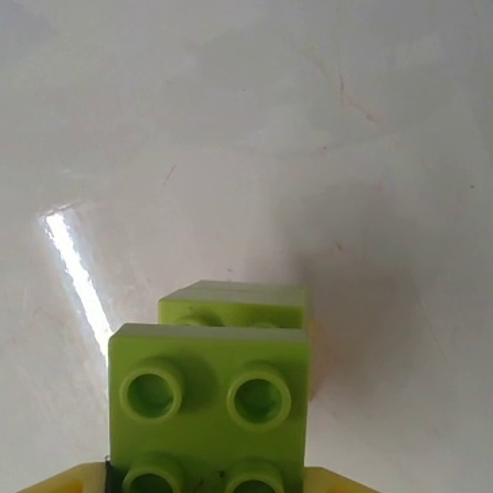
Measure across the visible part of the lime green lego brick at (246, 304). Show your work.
Actual size ~ 3.4 cm
Endpoints: (160, 302), (307, 306)
Size in pixels = sqrt((307 - 160)**2 + (306 - 302)**2) = 147 px
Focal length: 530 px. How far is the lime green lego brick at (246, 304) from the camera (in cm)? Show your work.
Distance = focal length * actual size / size in pixels = 530 * 3.4 / 147 = 12.3 cm
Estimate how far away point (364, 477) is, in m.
0.19
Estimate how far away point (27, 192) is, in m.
0.20
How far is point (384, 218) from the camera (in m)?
0.17
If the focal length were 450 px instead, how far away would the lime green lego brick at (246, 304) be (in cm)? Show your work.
Distance = focal length * actual size / size in pixels = 450 * 3.4 / 147 = 10.4 cm
